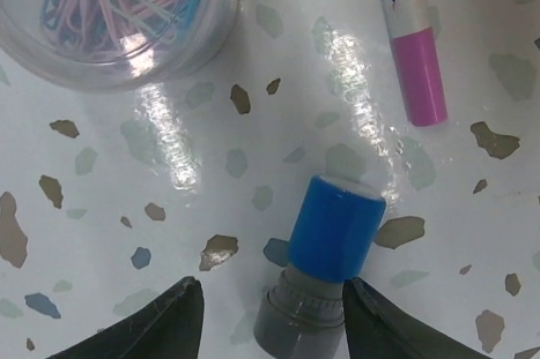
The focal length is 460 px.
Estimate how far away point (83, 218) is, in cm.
17.6
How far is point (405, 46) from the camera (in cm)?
14.6
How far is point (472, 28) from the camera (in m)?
0.151
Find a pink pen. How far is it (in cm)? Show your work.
Position in the image: (419, 82)
Opposite edges: (391, 39), (432, 32)
Apparent span = √((432 - 391)² + (39 - 32)²) = 42 px
Physical span ≈ 1.3 cm
Distance from the camera = focal length · physical span / apparent span = 460 · 1.3 / 42 = 14.2 cm
